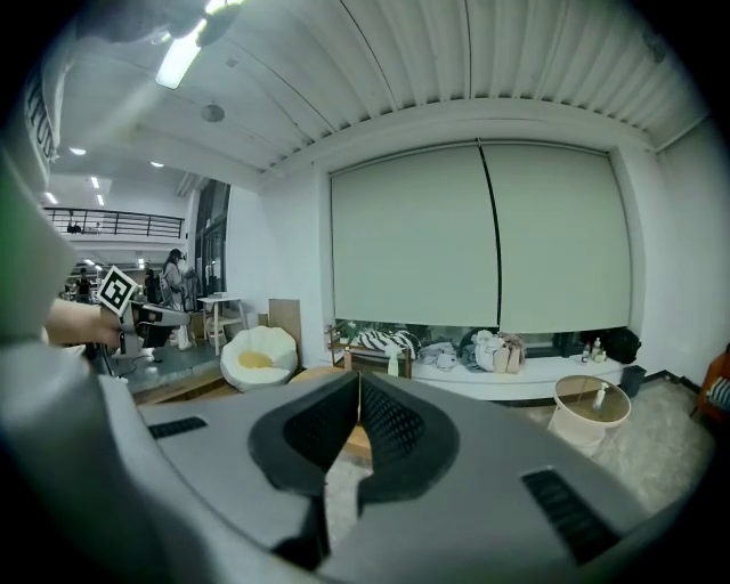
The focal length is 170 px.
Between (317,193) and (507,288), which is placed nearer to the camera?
(507,288)

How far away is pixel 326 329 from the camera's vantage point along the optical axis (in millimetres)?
1972

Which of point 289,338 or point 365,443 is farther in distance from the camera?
point 289,338

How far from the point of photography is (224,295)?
88.80 inches

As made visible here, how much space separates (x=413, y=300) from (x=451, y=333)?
28.19 inches

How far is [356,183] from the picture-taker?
1854mm

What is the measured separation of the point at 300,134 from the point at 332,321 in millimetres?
2286

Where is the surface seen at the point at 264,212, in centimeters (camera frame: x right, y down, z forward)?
(-146.9, -115.3, 231.8)

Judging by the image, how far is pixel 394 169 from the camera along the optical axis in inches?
64.85

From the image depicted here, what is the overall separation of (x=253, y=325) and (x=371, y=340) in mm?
2013

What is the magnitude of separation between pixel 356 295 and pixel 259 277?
1.597 meters

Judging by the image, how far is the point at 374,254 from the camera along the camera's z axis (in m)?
1.815

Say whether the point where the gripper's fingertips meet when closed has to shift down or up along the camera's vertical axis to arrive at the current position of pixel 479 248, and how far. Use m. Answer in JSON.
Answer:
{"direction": "up", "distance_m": 0.419}

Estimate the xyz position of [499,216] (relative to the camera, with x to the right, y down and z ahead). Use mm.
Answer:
(1259, -659, 1264)

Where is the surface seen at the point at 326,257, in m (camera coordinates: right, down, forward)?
(-0.398, -0.367, 1.992)

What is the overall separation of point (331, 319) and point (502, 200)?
220.1cm

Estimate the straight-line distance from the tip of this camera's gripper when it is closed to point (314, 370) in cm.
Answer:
152.3

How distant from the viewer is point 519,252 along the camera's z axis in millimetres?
1209

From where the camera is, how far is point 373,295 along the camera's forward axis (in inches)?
72.89

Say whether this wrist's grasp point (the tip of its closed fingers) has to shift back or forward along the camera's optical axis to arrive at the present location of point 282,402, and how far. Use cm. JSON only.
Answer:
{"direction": "back", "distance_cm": 4.2}

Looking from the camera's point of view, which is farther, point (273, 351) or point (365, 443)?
point (273, 351)

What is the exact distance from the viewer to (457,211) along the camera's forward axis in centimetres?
142.3

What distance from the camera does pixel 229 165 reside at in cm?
169.0

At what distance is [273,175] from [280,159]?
24.8 centimetres

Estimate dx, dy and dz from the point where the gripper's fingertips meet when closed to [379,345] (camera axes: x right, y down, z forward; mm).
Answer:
(148, 378, 1172)

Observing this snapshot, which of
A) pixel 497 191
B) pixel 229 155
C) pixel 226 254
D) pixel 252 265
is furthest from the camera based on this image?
pixel 226 254

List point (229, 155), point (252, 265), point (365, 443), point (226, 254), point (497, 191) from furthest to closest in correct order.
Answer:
point (226, 254) > point (252, 265) > point (229, 155) > point (497, 191) > point (365, 443)
